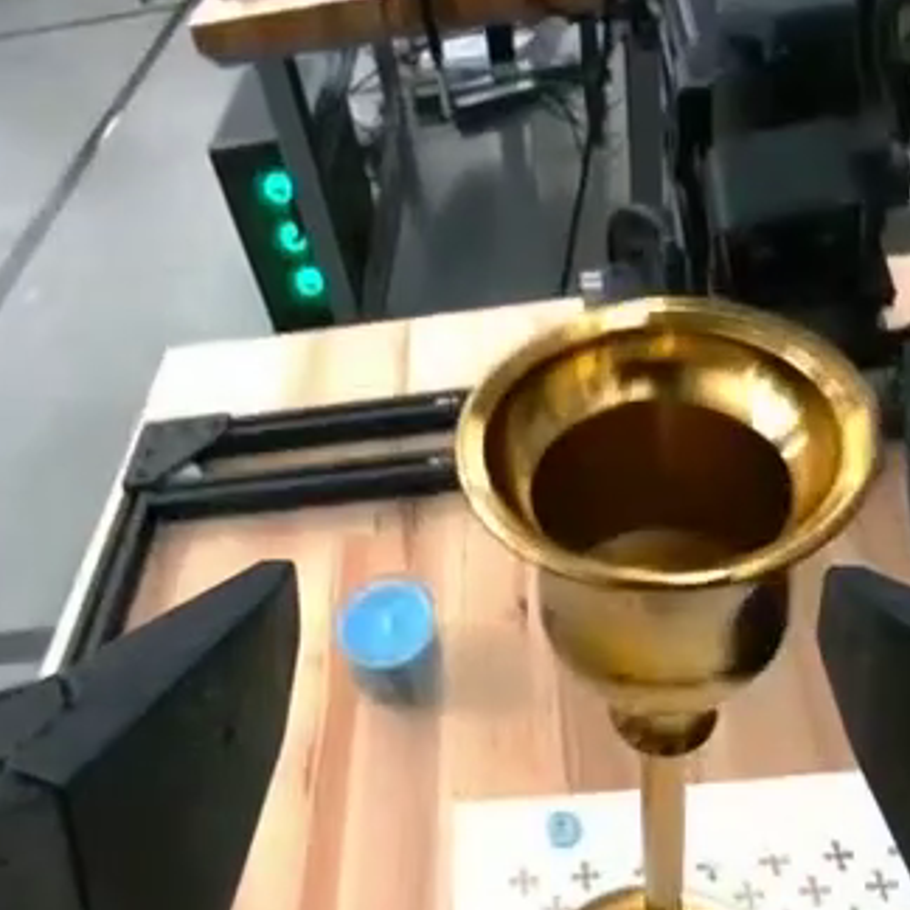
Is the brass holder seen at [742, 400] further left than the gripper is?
no
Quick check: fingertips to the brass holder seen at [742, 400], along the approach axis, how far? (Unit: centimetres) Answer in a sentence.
Ignoring sideways offset, the brass holder seen at [742, 400] is ahead of the fingertips along the approach axis by 2.6 centimetres.
